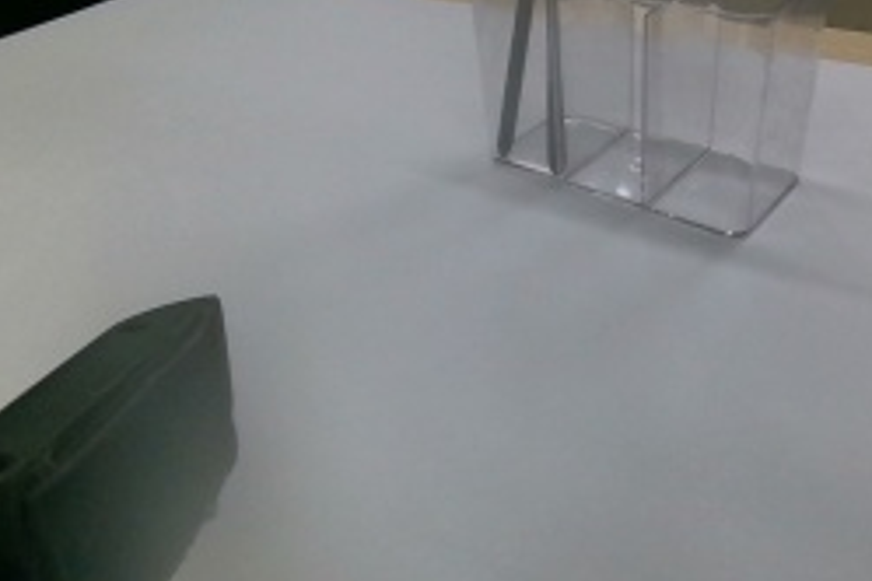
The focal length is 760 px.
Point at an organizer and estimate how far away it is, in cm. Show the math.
Location: (653, 92)
Endpoints: (482, 52), (813, 80)
Span in pixels = √((813 - 482)² + (80 - 52)²) = 332 px
Physical span ≈ 13.1 cm
Depth = focal length · physical span / span in pixels = 760 · 13.1 / 332 = 30.0 cm
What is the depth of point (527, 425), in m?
0.223
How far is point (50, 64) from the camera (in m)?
0.512
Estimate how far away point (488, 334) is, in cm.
25.6
